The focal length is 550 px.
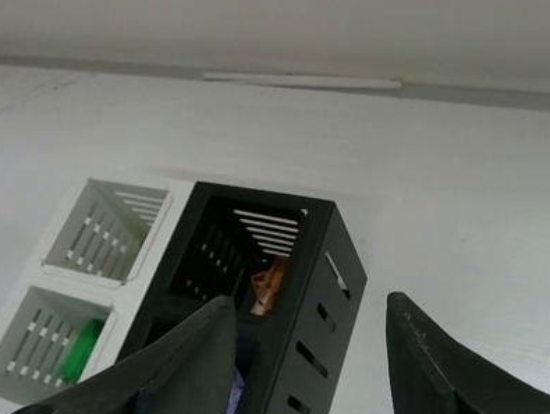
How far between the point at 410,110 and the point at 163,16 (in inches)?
11.57

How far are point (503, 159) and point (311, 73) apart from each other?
240 millimetres

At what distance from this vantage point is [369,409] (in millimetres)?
406

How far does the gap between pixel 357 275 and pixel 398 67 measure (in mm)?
247

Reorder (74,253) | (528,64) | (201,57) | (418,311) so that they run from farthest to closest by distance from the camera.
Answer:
(201,57), (528,64), (74,253), (418,311)

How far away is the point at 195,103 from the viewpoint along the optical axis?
2.099ft

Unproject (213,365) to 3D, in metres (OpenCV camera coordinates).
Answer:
(-0.013, 0.035, 0.122)

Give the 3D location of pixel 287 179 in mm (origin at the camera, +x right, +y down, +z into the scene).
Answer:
(13, -27, 543)

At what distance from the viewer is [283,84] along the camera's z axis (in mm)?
616

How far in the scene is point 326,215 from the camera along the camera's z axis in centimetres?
35.4

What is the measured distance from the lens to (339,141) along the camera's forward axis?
0.55 m

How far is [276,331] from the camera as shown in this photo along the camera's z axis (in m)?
0.33

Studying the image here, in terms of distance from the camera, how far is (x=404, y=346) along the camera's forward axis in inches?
4.30

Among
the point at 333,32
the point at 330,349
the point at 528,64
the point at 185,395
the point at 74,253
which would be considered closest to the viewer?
the point at 185,395

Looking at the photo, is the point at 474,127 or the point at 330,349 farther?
the point at 474,127

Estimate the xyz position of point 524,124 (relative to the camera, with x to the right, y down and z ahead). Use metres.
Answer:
(0.230, -0.076, 0.491)

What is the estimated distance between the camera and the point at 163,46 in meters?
0.68

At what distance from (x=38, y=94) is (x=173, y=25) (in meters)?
0.22

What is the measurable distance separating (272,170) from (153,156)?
14.3 centimetres

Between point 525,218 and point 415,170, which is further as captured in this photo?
point 415,170

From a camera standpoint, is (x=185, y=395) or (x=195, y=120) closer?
(x=185, y=395)

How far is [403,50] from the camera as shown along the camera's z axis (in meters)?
0.54

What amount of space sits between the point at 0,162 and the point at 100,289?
15.35 inches
